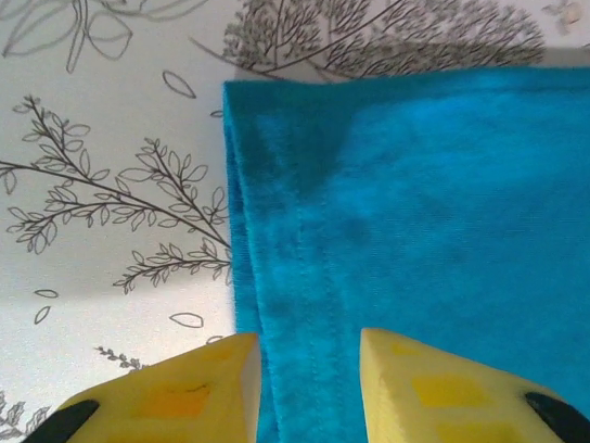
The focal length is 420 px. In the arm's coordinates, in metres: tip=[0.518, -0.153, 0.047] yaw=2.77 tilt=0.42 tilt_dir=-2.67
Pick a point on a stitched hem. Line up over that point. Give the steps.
Stitched hem: pixel (289, 262)
Going straight down, the gripper lands at: (287, 312)
Offset right in the image ≈ 0.001 m
Offset up in the image ≈ 0.014 m
Image right, in the arm's axes = (cos(yaw), sin(yaw)) = (cos(2.77), sin(2.77)) = (-0.932, 0.363)
Image up, in the arm's axes = (-sin(yaw), cos(yaw)) = (-0.363, -0.932)
Move = offset right × image right + offset up × image up = 0.001 × (-0.932, 0.363) + 0.014 × (-0.363, -0.932) = (-0.006, -0.013) m
Goal = tip + move = (0.518, -0.153) + (-0.006, -0.013) = (0.512, -0.166) m
Distance to move = √((-0.006)² + (-0.013)²) = 0.014 m
Already lined up (within 0.02 m)? 0.014 < 0.02, so yes
